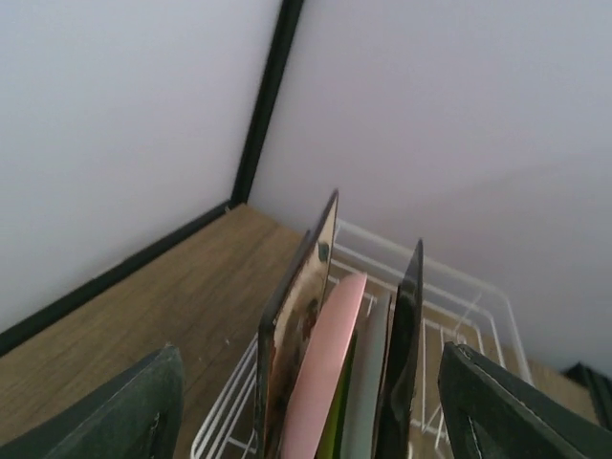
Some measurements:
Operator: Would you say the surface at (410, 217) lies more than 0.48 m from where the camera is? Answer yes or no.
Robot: yes
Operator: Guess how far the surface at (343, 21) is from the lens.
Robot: around 0.609 m
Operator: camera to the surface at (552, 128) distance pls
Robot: around 0.562 m
